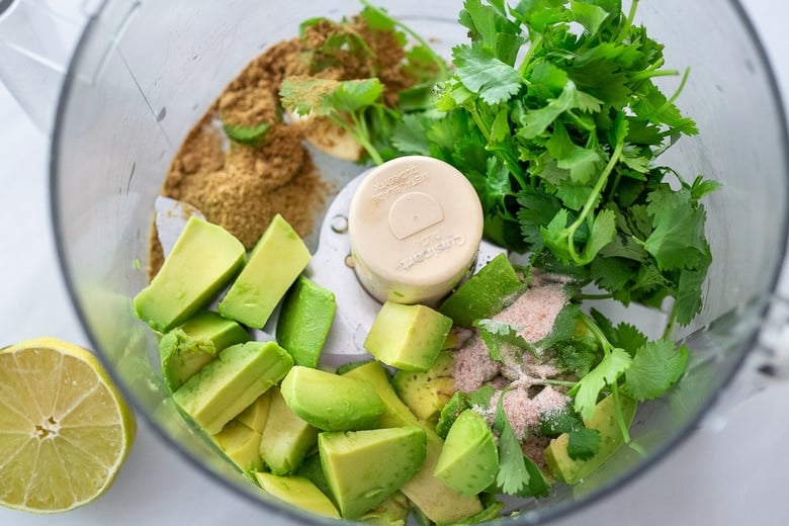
Determine the length of the ground spice mound. Answer in m. Round it. Looks like 0.13 meters.
How wide do my fingers need to spread to hold the avocado chunk at (232, 382)? Answer in m. Round it. roughly 0.02 meters
How much jaw opening does the white plastic center hub require? Answer in m. Round it. I'd say 0.05 meters.
What's the depth of the cilantro stem at (592, 200) in this frame? Answer in m. Round it. Maybe 0.36 meters.
How far do you reckon the white plastic center hub at (414, 230) is from the avocado chunk at (232, 382)? Answer in m. Round it. Close to 0.08 meters.
What's the distance between the cilantro stem at (592, 200) and the ground spice mound at (280, 148)? Answer in m. Round it. Best guess: 0.14 meters.
